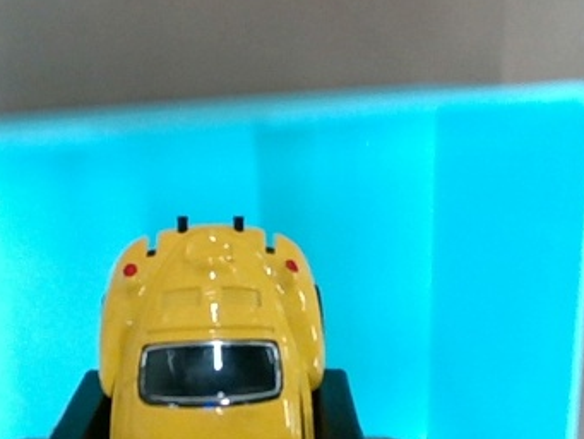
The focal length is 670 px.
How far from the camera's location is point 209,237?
14.1 centimetres

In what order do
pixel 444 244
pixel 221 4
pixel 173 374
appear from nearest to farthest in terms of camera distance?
pixel 173 374
pixel 221 4
pixel 444 244

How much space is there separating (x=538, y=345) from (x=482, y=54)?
0.152 meters

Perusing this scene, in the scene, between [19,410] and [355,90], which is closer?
[19,410]

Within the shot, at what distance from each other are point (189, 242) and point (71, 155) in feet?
0.508

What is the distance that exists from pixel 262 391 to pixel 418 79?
24.9 centimetres

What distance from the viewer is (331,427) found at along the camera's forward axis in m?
0.136

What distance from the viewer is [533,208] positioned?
0.288 metres

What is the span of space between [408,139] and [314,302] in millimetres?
212

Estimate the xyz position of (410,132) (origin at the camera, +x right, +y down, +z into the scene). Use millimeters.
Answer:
(60, -44, 339)

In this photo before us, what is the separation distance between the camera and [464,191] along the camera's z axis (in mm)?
328

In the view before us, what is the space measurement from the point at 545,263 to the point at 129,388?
212 millimetres

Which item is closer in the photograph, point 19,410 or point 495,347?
point 19,410

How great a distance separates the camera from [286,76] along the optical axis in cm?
31.0

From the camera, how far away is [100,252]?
0.959 feet

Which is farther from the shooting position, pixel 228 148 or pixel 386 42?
pixel 386 42

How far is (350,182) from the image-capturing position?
13.14 inches

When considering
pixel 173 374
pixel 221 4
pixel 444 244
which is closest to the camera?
pixel 173 374

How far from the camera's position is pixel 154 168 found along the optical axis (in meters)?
0.290

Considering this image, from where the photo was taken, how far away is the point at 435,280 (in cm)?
36.5

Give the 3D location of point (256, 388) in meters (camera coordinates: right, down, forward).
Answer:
(-0.007, 0.031, 0.126)

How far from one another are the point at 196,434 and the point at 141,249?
0.040m

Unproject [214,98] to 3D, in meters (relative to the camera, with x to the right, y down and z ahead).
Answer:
(-0.035, -0.055, 0.299)
